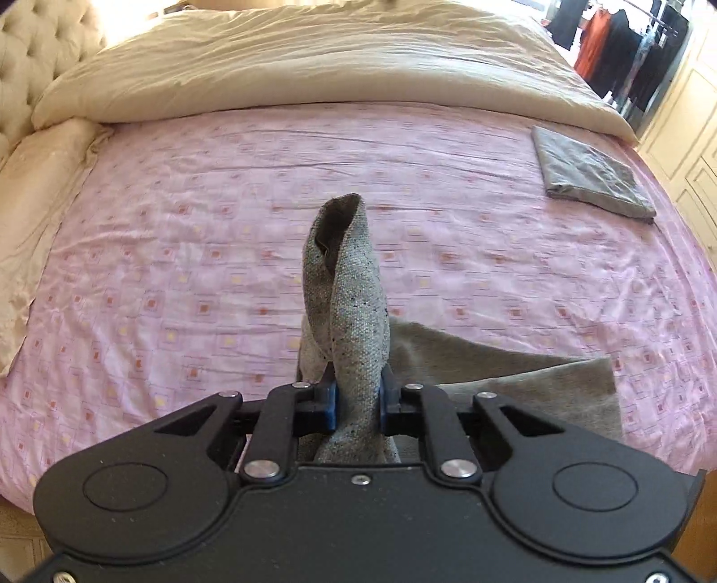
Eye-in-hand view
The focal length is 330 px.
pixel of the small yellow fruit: Not visible.
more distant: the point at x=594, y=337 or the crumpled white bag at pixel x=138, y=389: Not found.
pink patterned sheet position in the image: x=223, y=233
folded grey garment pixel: x=591, y=172
